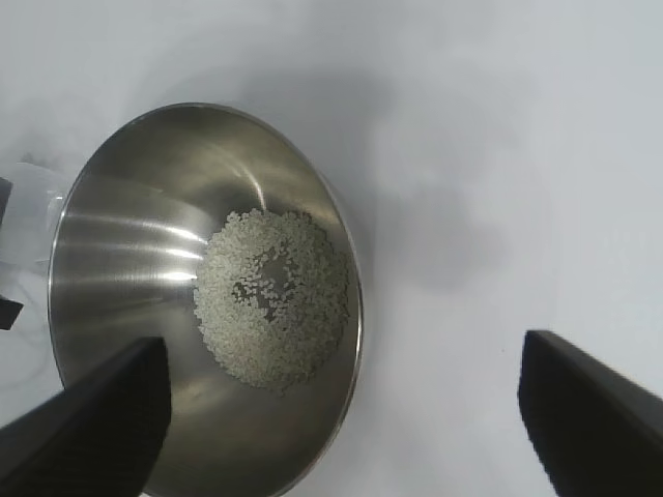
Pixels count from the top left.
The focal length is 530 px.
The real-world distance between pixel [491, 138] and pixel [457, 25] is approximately 7 cm.
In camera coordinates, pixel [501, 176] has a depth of 31 cm.
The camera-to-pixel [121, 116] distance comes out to 43 cm.
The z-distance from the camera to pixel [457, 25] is 33 cm.
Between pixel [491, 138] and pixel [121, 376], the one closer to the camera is pixel [121, 376].
